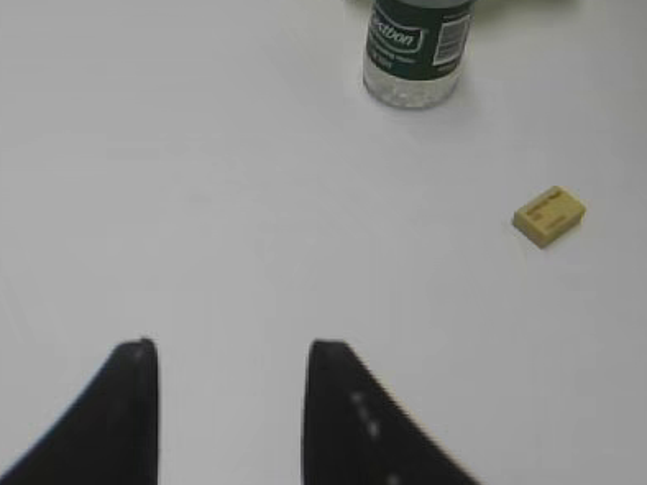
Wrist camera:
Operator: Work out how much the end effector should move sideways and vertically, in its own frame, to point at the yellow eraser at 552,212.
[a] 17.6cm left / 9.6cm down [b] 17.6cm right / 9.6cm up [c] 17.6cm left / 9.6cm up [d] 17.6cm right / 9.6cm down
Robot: d
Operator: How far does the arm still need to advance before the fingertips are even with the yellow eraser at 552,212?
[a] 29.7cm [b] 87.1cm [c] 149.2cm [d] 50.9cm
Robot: a
